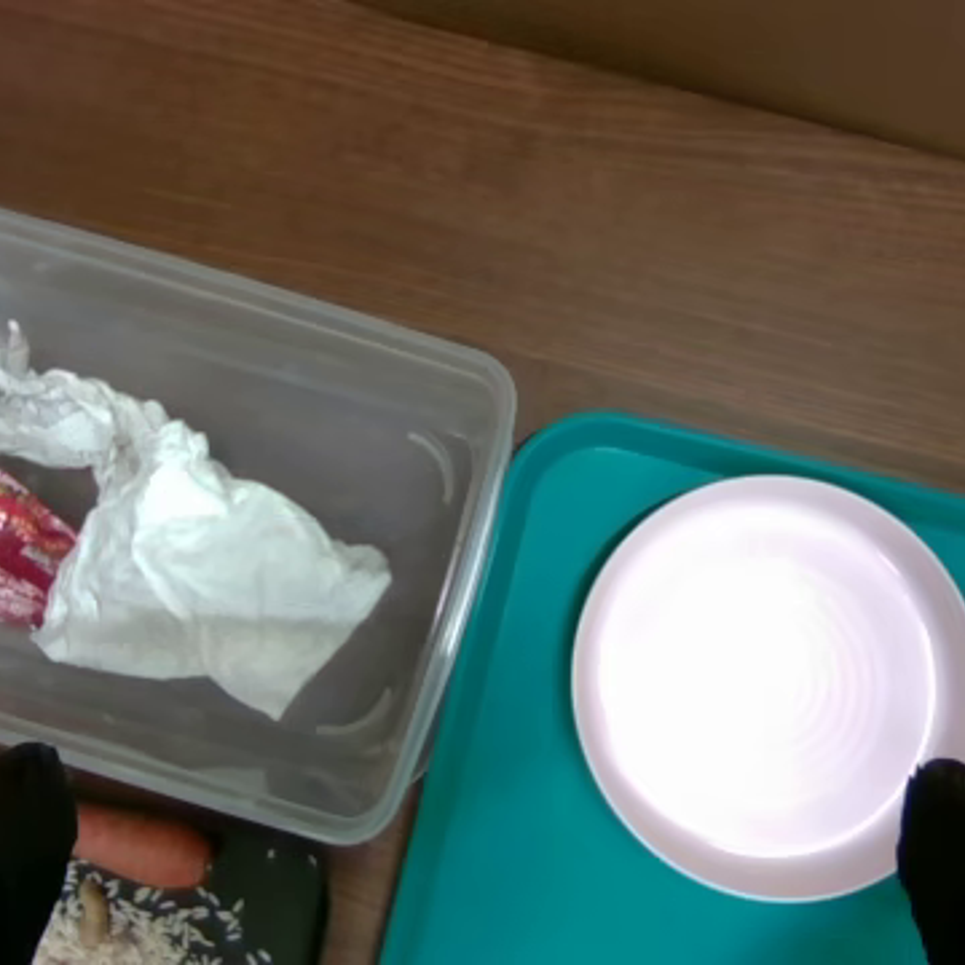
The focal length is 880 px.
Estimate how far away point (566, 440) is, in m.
0.42
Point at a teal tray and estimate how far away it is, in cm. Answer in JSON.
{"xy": [532, 885], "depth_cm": 39.3}
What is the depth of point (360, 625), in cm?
40.7
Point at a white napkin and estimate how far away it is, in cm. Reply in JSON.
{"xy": [210, 588], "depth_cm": 37.6}
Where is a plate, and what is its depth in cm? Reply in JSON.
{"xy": [776, 658], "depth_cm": 40.7}
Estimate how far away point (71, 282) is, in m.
0.39
